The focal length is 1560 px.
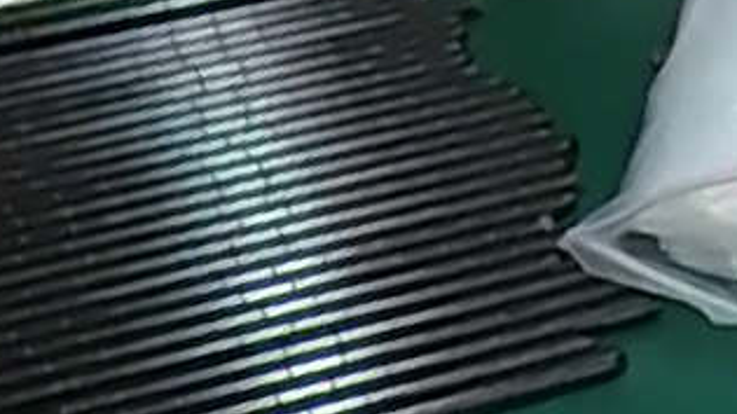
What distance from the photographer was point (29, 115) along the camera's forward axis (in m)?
0.505

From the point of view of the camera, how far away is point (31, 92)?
51.4cm

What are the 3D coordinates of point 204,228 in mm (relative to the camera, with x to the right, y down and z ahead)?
(-47, 6, 453)

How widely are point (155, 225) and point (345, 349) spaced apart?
0.263 ft

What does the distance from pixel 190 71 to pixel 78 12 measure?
2.85 inches

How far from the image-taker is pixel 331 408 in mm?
388

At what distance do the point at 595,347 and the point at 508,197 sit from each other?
0.065m

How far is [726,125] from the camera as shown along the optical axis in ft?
1.306

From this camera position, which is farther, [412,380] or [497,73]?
[497,73]

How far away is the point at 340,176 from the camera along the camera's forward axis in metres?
0.461

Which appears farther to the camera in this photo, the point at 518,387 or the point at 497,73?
the point at 497,73

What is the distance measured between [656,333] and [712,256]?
26mm

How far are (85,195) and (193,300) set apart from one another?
62mm

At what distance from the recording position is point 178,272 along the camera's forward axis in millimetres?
439

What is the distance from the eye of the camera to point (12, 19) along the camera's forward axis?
555 millimetres

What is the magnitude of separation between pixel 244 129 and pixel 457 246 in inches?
3.55

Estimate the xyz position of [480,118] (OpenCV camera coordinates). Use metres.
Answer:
(0.035, -0.027, 0.480)

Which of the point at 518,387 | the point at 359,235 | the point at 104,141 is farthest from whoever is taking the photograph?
the point at 104,141

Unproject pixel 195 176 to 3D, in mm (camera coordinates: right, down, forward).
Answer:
(-52, -9, 472)

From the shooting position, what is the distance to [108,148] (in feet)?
1.586

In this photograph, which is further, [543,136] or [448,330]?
[543,136]

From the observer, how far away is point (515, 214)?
442 mm

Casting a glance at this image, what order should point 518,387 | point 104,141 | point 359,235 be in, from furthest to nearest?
point 104,141 > point 359,235 > point 518,387
